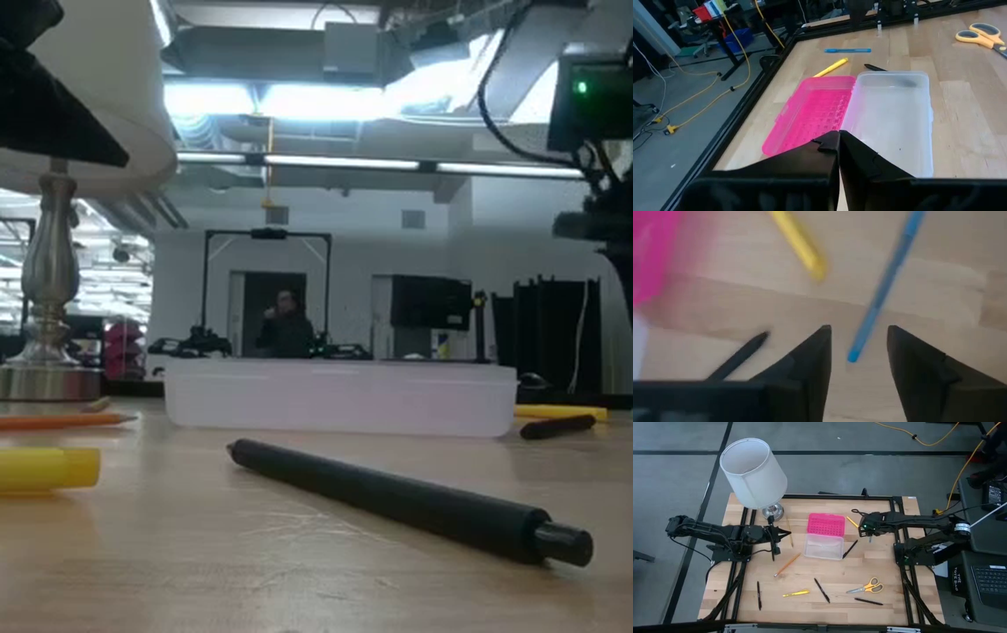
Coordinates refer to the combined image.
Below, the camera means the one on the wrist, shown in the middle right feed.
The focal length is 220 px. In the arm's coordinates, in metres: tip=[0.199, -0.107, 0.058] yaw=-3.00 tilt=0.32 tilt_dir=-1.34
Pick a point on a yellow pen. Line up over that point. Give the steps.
Yellow pen: pixel (788, 225)
Going straight down, the gripper lands at: (855, 315)
Error right in the picture ≈ -0.052 m
Error up in the picture ≈ 0.071 m
Picture right, in the arm's axes = (cos(yaw), sin(yaw)) = (cos(-3.00), sin(-3.00)) = (-0.990, -0.141)
Picture up, in the arm's axes = (-sin(yaw), cos(yaw)) = (0.141, -0.990)
Move = error right · picture right + error up · picture up = -0.052 · (-0.990, -0.141) + 0.071 · (0.141, -0.990) = (0.061, -0.063) m
Target = tip + move = (0.199, -0.107) + (0.061, -0.063) = (0.260, -0.170) m
Distance to move = √(0.061² + (-0.063)²) = 0.088 m
Lined up already (within 0.02 m)? 0.088 ≥ 0.02, so no
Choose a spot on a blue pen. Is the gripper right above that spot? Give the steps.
Blue pen: pixel (880, 298)
Going straight down, the gripper lands at: (855, 315)
Error right in the picture ≈ 0.020 m
Error up in the picture ≈ 0.013 m
Picture right, in the arm's axes = (cos(yaw), sin(yaw)) = (cos(-3.00), sin(-3.00)) = (-0.990, -0.141)
Picture up, in the arm's axes = (-sin(yaw), cos(yaw)) = (0.141, -0.990)
Move = error right · picture right + error up · picture up = 0.020 · (-0.990, -0.141) + 0.013 · (0.141, -0.990) = (-0.018, -0.016) m
Target = tip + move = (0.199, -0.107) + (-0.018, -0.016) = (0.181, -0.123) m
Distance to move = √((-0.018)² + (-0.016)²) = 0.024 m
Lined up (within 0.02 m)? 0.024 ≥ 0.02, so no
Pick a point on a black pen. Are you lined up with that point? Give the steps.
Black pen: pixel (740, 356)
Going straight down, the gripper lands at: (855, 315)
Error right in the picture ≈ -0.094 m
Error up in the picture ≈ -0.035 m
Picture right, in the arm's axes = (cos(yaw), sin(yaw)) = (cos(-3.00), sin(-3.00)) = (-0.990, -0.141)
Picture up, in the arm's axes = (-sin(yaw), cos(yaw)) = (0.141, -0.990)
Move = error right · picture right + error up · picture up = -0.094 · (-0.990, -0.141) + (-0.035) · (0.141, -0.990) = (0.088, 0.048) m
Target = tip + move = (0.199, -0.107) + (0.088, 0.048) = (0.287, -0.059) m
Distance to move = √(0.088² + 0.048²) = 0.100 m
Lined up (within 0.02 m)? 0.100 ≥ 0.02, so no
